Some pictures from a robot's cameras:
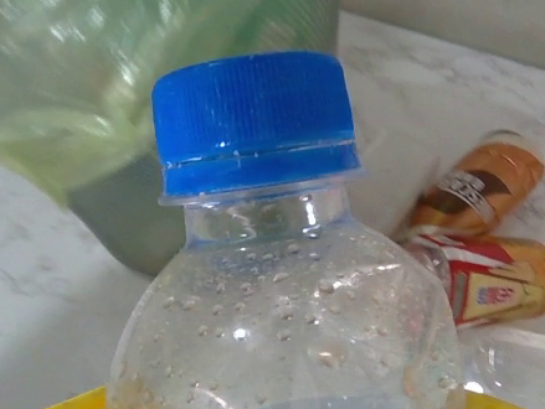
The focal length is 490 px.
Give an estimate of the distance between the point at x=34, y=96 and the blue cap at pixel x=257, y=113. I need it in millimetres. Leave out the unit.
132
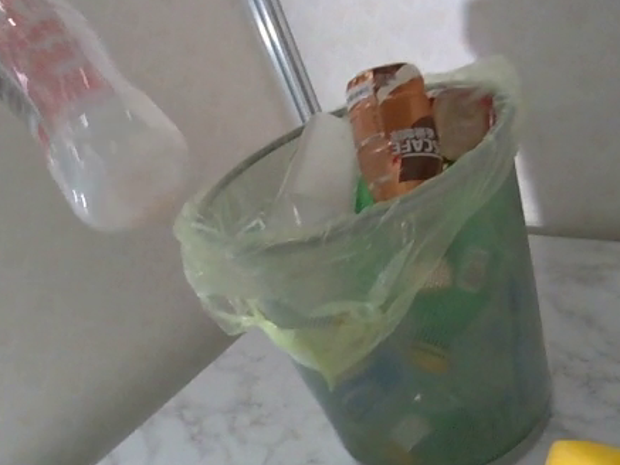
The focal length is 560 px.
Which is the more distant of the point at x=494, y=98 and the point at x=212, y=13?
point at x=212, y=13
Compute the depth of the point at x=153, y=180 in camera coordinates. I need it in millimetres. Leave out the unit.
230
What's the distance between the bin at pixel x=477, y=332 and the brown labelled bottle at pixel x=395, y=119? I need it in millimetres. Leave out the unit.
163
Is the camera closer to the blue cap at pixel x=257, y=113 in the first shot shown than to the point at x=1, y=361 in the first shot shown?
Yep
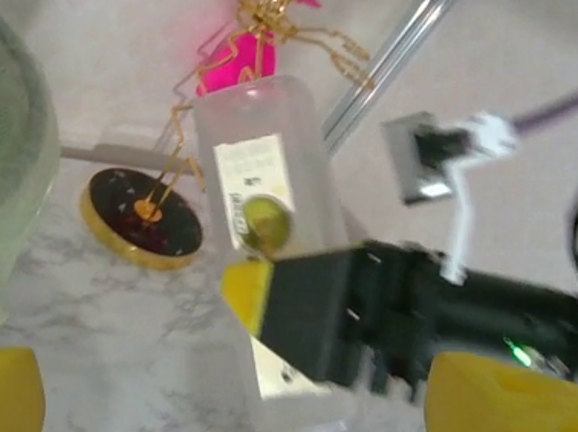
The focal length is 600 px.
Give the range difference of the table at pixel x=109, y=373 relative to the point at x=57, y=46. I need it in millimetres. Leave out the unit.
-105
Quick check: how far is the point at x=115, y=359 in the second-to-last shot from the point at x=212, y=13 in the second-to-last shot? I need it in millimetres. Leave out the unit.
525
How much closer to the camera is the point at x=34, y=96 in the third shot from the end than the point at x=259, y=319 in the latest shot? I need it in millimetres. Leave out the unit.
100
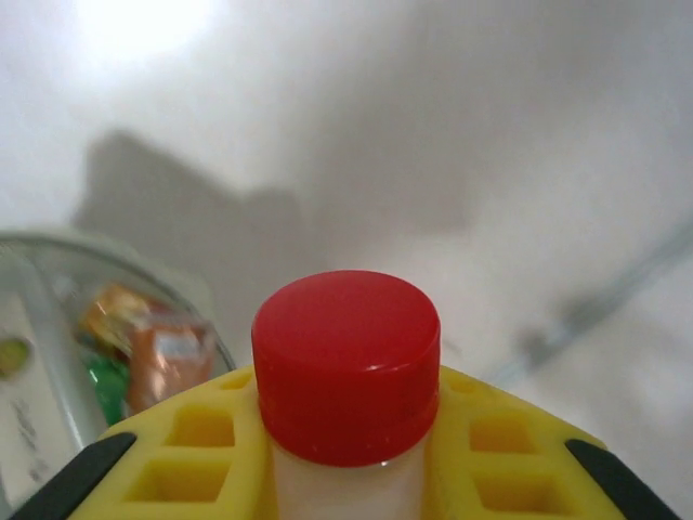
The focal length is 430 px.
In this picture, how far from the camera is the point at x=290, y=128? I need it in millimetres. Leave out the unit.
541
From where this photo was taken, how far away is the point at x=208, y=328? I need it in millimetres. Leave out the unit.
325
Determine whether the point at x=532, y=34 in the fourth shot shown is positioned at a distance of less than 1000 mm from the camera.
Yep
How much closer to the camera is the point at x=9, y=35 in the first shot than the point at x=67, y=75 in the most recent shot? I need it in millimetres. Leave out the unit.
304
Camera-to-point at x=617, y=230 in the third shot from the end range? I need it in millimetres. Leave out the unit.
707
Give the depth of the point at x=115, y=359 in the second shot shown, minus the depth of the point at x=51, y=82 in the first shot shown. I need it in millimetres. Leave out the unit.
591
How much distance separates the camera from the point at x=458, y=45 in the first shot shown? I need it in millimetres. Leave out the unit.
528
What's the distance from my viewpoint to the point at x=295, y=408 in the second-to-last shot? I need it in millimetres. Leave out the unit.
285
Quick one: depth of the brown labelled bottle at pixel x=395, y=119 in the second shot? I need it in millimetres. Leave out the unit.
401
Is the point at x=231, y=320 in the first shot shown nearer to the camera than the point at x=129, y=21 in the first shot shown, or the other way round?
point at x=231, y=320 in the first shot shown
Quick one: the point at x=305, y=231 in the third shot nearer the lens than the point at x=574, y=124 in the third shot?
Yep
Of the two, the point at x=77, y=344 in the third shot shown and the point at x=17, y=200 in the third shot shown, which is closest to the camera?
point at x=17, y=200 in the third shot shown
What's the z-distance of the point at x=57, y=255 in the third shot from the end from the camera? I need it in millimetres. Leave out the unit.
692
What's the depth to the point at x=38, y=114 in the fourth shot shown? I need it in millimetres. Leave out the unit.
476
